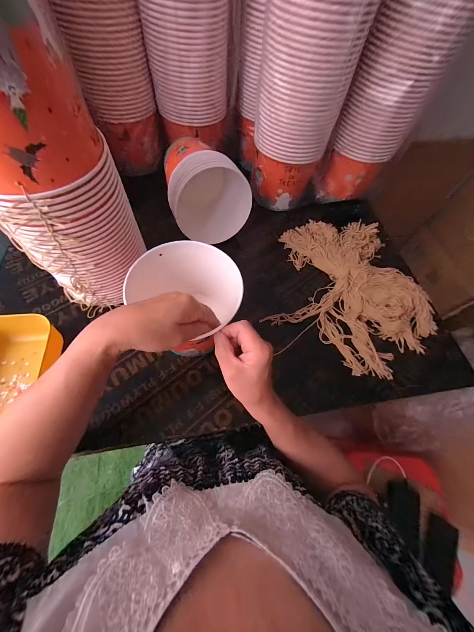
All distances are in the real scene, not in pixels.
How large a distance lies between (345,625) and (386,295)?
1.566ft

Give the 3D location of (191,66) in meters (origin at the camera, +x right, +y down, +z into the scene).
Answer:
(-0.091, -0.495, 0.449)

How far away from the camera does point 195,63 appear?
448 millimetres

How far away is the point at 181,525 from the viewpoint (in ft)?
0.693

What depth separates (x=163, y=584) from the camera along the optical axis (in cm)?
16.6

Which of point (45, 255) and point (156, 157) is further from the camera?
point (156, 157)

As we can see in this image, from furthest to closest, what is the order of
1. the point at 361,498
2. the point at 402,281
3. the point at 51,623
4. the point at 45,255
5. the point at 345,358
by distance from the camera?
the point at 402,281
the point at 345,358
the point at 45,255
the point at 361,498
the point at 51,623

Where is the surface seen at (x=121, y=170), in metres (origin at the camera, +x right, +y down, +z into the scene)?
(-0.297, -0.375, 0.583)

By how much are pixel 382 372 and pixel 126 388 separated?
457 millimetres

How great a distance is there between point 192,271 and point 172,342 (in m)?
0.161

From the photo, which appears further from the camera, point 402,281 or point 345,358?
point 402,281

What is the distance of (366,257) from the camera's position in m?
0.548

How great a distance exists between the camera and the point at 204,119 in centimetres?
52.9

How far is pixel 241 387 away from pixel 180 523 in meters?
0.139

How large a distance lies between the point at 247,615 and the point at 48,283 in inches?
22.16

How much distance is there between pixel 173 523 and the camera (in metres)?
0.213

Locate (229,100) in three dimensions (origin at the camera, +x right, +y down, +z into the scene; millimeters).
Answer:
(-19, -528, 553)

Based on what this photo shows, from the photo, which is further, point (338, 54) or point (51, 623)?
point (338, 54)

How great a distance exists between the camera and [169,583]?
16.7 cm

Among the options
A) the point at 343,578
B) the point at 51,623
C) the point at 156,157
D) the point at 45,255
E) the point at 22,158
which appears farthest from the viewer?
the point at 156,157

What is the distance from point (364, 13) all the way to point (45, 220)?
510 mm

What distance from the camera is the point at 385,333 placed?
458 mm

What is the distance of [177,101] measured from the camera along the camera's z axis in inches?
19.34
